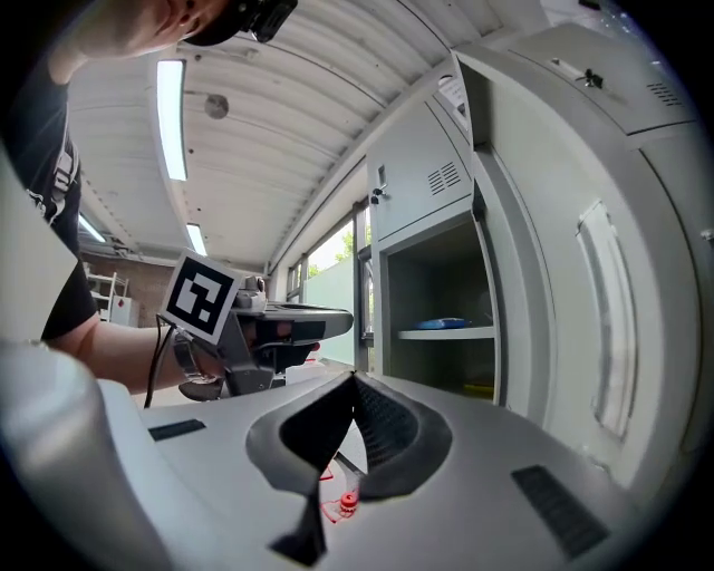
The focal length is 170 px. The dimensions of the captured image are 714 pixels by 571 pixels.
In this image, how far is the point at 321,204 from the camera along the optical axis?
202.6cm

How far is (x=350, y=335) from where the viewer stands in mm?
1712

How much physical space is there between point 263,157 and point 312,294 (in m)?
1.954

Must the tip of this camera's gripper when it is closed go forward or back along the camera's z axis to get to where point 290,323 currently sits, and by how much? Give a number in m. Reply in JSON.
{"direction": "forward", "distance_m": 0.052}

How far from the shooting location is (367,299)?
5.200 ft

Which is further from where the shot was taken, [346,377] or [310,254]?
[310,254]

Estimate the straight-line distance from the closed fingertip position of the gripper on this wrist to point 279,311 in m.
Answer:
0.091

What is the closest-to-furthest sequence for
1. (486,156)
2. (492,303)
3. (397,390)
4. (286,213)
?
(397,390) < (486,156) < (492,303) < (286,213)

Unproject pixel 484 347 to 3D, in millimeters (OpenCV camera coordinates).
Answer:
(450, 207, 491)

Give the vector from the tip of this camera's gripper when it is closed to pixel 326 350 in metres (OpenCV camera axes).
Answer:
(-0.378, 0.751, 1.973)

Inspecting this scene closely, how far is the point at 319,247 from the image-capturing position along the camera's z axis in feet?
9.028

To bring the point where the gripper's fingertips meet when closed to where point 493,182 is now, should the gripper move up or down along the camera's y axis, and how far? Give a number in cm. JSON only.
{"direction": "up", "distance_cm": 15.9}

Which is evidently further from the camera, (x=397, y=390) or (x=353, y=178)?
(x=353, y=178)

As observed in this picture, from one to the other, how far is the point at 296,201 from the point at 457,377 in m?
2.604

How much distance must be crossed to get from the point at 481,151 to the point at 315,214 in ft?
7.616

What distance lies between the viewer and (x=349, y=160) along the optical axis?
4.613 ft

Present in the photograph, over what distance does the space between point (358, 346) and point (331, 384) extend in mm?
1473

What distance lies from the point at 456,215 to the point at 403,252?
0.174 meters

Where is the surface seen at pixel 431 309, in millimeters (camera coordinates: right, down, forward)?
(268, 76, 572)

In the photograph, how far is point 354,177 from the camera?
1.517 metres

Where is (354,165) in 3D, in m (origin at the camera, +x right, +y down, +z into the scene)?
(-0.021, -1.232, 1.474)

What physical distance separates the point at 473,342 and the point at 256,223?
127.66 inches

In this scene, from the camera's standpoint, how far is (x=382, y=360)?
1.254ft

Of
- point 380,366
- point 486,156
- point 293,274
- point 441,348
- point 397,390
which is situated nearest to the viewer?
point 397,390

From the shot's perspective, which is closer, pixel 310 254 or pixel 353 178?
pixel 353 178

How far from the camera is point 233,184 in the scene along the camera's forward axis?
1.678m

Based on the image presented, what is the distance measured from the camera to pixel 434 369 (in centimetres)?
52.6
